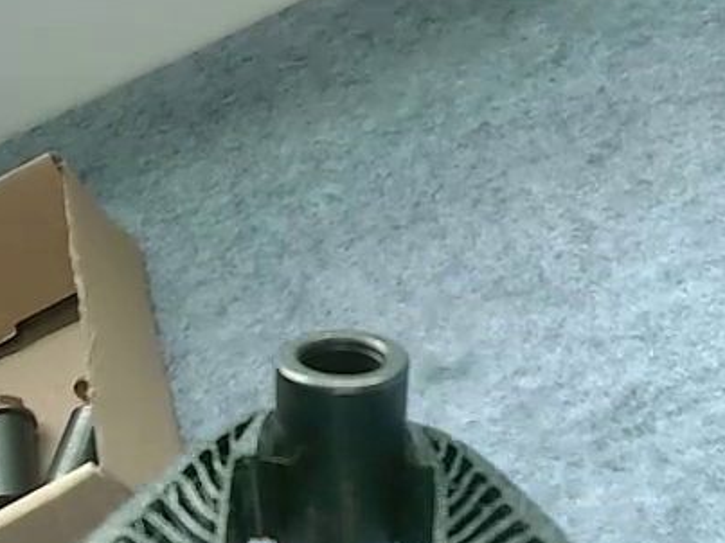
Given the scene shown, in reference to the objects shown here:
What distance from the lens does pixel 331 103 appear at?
35.7cm

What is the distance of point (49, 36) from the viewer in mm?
426

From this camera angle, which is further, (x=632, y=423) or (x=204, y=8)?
(x=204, y=8)

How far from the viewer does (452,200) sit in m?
0.29

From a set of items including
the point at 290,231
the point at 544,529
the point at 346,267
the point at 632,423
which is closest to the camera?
the point at 544,529

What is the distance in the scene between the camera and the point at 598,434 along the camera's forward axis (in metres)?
0.21

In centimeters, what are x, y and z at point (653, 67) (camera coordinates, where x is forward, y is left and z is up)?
(29.4, -10.6, 7.4)

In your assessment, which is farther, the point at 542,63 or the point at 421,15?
the point at 421,15

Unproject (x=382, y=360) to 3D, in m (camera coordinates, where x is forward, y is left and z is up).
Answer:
(0.114, -0.003, -0.013)

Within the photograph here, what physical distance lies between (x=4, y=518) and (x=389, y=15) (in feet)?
0.93

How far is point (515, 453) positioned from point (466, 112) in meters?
0.15

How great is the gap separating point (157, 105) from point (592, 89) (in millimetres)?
222

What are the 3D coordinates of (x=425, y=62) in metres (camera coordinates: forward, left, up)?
(0.351, -0.027, 0.091)

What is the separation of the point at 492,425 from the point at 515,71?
6.38 inches

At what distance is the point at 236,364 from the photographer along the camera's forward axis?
0.892ft

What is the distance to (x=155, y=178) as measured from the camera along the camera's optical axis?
370 mm

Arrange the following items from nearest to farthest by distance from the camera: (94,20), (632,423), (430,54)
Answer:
(632,423), (430,54), (94,20)

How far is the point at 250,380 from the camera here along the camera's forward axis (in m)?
0.27

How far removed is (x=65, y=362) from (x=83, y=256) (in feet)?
0.20

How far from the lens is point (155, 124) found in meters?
0.40

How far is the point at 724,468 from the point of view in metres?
0.19

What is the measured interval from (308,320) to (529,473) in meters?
0.10

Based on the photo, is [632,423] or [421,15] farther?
[421,15]
